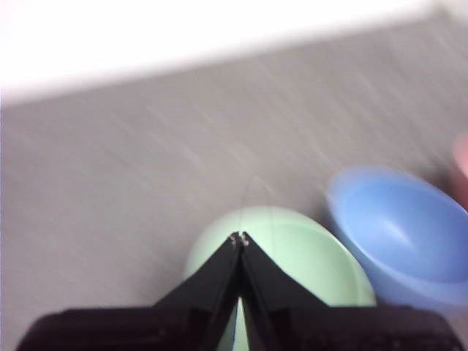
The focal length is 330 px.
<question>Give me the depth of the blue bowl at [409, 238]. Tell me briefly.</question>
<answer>Maybe 15.7 inches.</answer>
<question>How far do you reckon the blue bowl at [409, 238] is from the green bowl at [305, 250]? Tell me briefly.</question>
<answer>About 5.5 inches apart.</answer>
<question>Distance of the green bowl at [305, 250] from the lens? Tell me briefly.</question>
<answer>13.9 inches from the camera.</answer>
